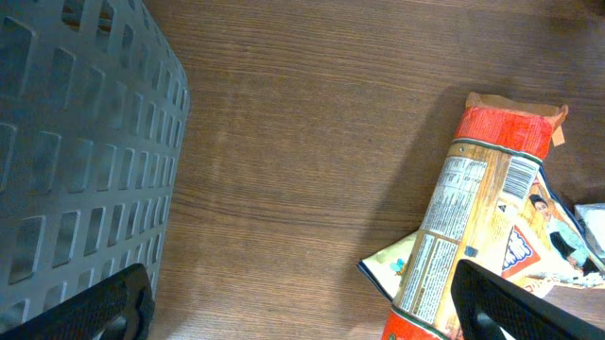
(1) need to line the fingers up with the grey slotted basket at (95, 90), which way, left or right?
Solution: Confirmed: left.
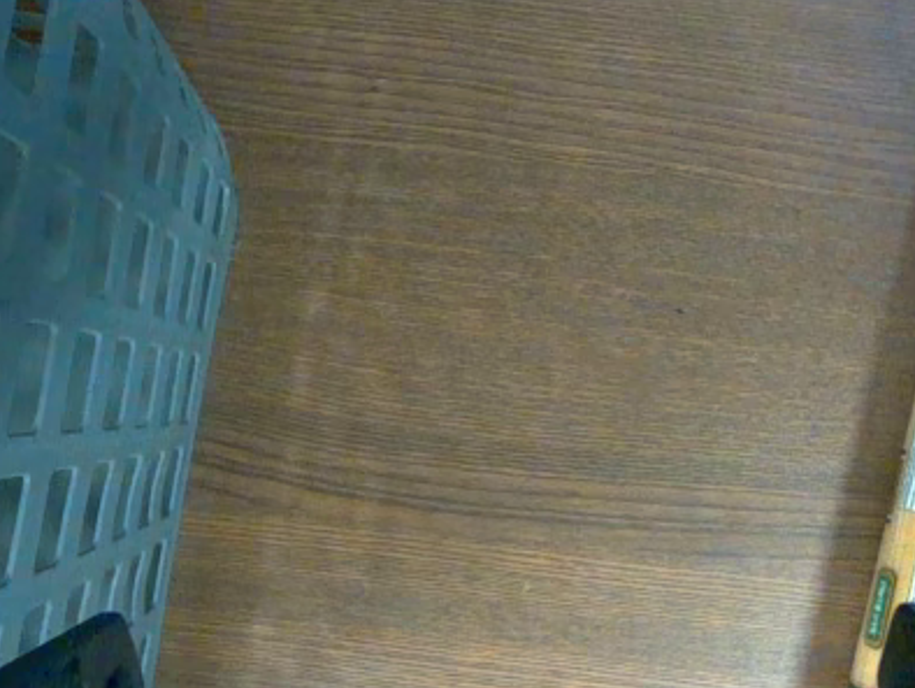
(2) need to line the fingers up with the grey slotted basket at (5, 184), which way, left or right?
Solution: Confirmed: left.
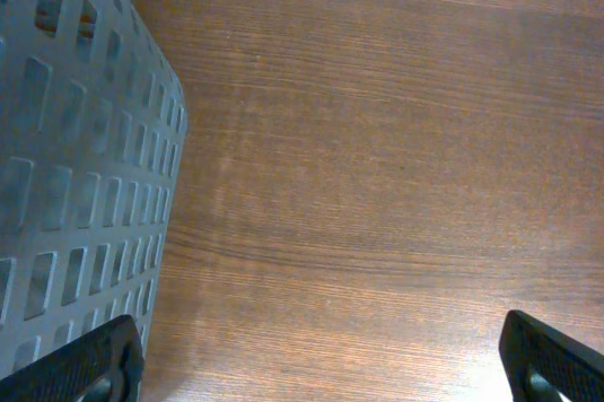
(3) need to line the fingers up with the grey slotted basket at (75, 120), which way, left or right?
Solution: Confirmed: left.
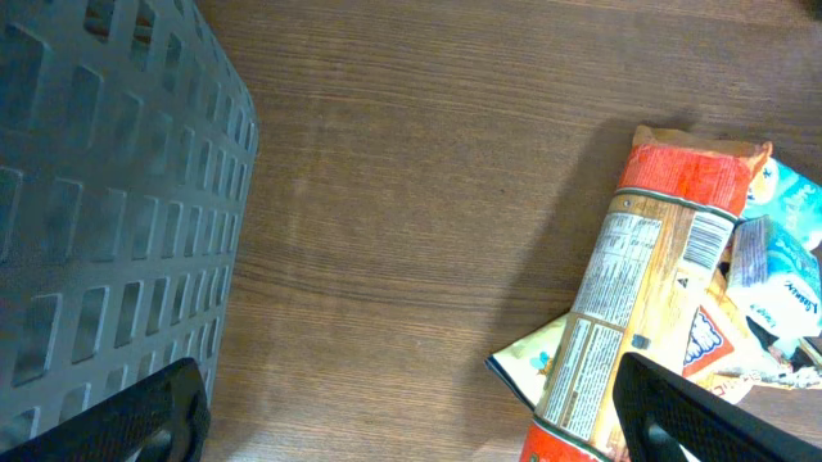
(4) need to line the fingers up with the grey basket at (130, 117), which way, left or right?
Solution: Confirmed: left.
